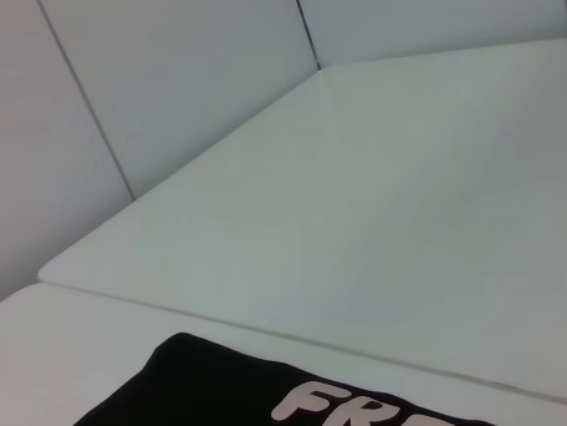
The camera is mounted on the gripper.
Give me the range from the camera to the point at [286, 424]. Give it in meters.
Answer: 0.489 m
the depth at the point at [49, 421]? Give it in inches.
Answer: 23.7 in
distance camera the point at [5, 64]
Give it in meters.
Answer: 0.876 m
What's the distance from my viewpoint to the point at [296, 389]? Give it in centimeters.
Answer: 51.7 cm
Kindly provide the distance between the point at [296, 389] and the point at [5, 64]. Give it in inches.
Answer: 22.3 in
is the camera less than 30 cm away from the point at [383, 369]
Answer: No
